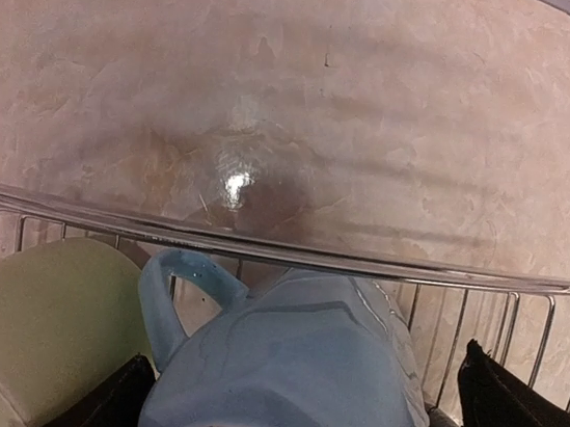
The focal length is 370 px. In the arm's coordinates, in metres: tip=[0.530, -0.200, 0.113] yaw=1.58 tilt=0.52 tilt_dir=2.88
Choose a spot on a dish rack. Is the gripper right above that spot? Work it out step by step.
Dish rack: pixel (433, 283)
Going straight down, the gripper lands at: (277, 299)
Gap right in the picture ~ 0.092 m
Gap up in the picture ~ 0.002 m
Picture right, in the arm's axes = (cos(yaw), sin(yaw)) = (cos(1.58), sin(1.58)) = (-0.009, 1.000)
Picture up, in the arm's axes = (-sin(yaw), cos(yaw)) = (-1.000, -0.009)
Move = gap right * picture right + gap up * picture up = 0.092 * (-0.009, 1.000) + 0.002 * (-1.000, -0.009) = (-0.003, 0.092) m
New position = tip + move = (0.530, -0.200) + (-0.003, 0.092) = (0.527, -0.108) m
Length of the move = sqrt((-0.003)**2 + 0.092**2) = 0.092 m
Lined up (within 0.02 m)? 0.092 >= 0.02, so no
